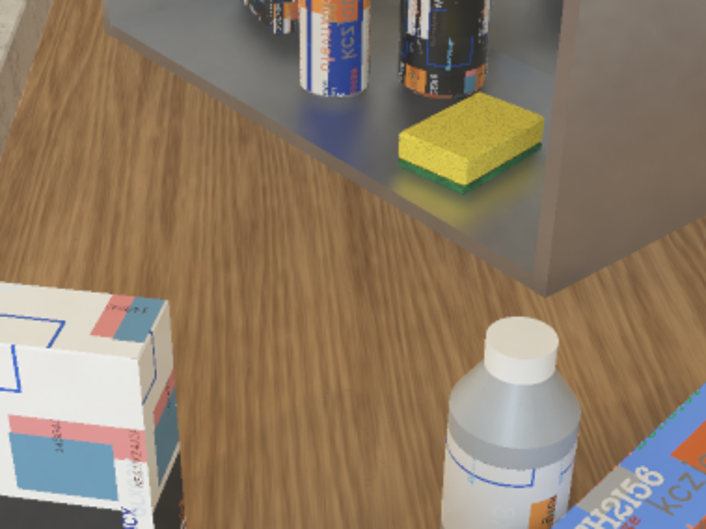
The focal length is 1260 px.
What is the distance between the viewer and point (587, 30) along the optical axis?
667 millimetres

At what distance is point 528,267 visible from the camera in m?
0.763

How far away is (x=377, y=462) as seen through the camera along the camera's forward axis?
2.072 feet

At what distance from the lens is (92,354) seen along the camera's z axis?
1.383 feet

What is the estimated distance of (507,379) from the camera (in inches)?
20.43

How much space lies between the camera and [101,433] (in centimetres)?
43.9

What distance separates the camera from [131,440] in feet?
1.441

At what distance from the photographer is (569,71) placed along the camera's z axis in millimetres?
676
